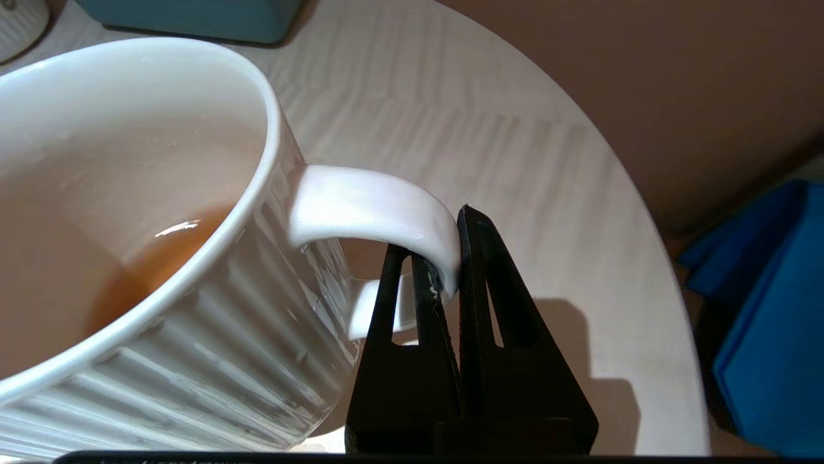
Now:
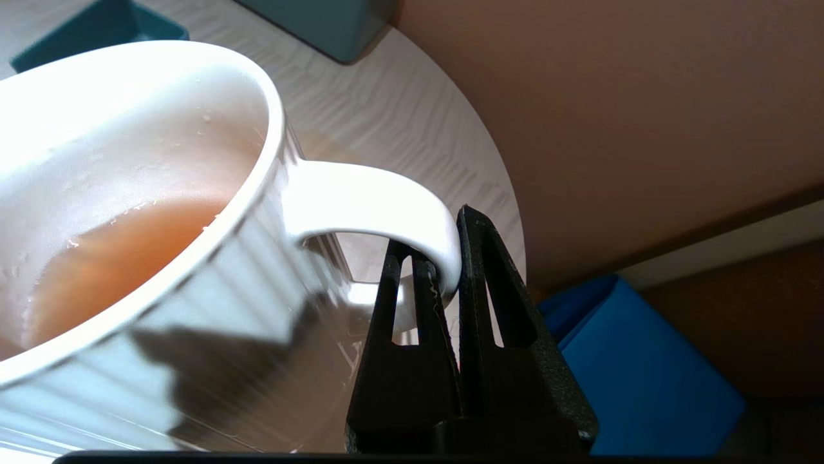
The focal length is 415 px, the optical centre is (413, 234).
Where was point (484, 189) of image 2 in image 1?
[540, 132]
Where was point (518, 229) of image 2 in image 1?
[622, 176]
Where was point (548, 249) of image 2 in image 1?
[665, 184]
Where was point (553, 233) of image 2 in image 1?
[666, 160]
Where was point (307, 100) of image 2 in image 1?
hidden
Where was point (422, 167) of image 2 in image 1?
[431, 137]
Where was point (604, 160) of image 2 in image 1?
[718, 16]
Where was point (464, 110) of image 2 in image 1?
[468, 35]
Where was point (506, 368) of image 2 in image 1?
on the gripper
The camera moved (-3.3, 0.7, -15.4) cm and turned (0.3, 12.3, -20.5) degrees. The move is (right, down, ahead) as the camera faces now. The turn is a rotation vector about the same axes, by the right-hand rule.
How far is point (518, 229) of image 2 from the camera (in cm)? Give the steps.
In image 1: (622, 176)
Lens distortion: small
Without the rotation = (622, 176) rotated by (-0.3, -12.3, 20.5) degrees = (527, 238)
Shift in x = 527 − 518 = 9 px, too small to triangulate
Estimated depth ≈ 40.9 cm
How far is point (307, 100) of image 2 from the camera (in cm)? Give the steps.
In image 1: hidden, so can't triangulate
Estimated depth ≈ 39.6 cm
